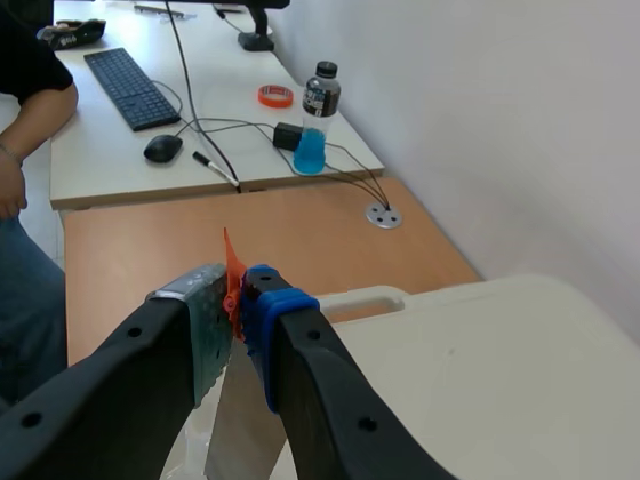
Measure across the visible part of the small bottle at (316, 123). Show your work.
True span ~ 22.6 cm
Edge pixels: (306, 174), (329, 62)
Span in the image = sqrt((329 - 306)**2 + (174 - 62)**2) = 114 px
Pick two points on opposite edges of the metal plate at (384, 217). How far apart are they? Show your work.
True span ~ 7.1 cm
Edge pixels: (366, 213), (401, 219)
Span in the image = sqrt((401 - 366)**2 + (219 - 213)**2) = 36 px
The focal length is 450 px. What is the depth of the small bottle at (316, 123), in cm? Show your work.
Depth = focal length * true span / span in the image = 450 * 22.6 / 114 = 89.2 cm
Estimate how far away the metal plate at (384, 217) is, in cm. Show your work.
Depth = focal length * true span / span in the image = 450 * 7.1 / 36 = 88.8 cm
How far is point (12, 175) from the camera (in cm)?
87.1
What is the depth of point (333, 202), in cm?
91.2
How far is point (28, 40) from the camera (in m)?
0.878
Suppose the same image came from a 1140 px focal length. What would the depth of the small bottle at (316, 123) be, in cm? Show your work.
Depth = focal length * true span / span in the image = 1140 * 22.6 / 114 = 226.0 cm
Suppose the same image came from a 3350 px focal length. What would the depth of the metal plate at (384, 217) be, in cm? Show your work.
Depth = focal length * true span / span in the image = 3350 * 7.1 / 36 = 660.7 cm
